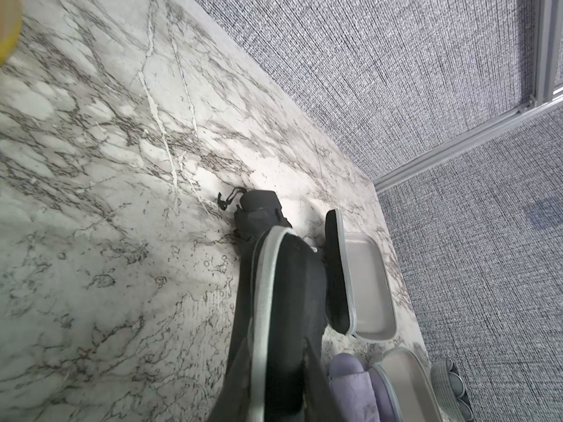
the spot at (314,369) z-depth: 0.07 m
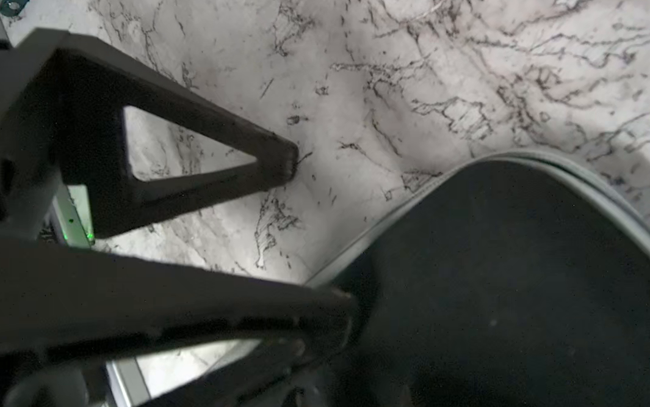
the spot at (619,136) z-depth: 0.11 m
